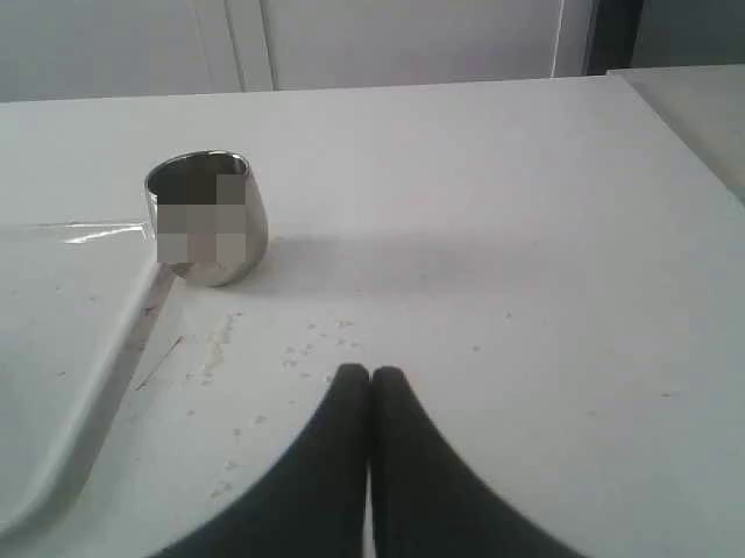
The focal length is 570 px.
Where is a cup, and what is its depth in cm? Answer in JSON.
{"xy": [207, 217], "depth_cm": 37.6}
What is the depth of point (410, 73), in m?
0.98
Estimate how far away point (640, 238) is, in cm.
43.5
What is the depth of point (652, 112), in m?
0.61
